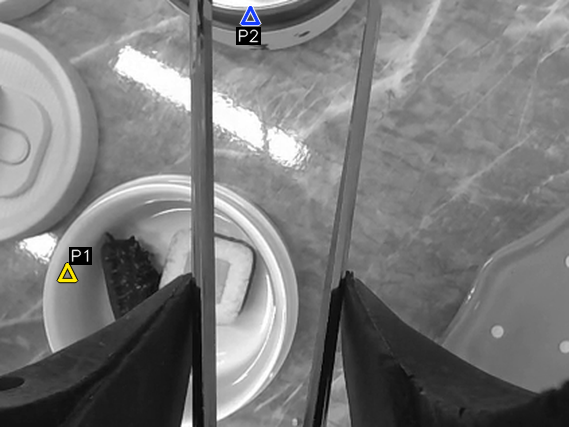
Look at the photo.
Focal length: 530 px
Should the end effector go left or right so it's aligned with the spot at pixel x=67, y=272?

left

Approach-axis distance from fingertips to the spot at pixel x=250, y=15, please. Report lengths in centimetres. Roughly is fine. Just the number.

13

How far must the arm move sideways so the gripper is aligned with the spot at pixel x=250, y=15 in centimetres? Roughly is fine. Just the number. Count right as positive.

-1

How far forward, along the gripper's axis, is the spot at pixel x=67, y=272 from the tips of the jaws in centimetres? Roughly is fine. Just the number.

5

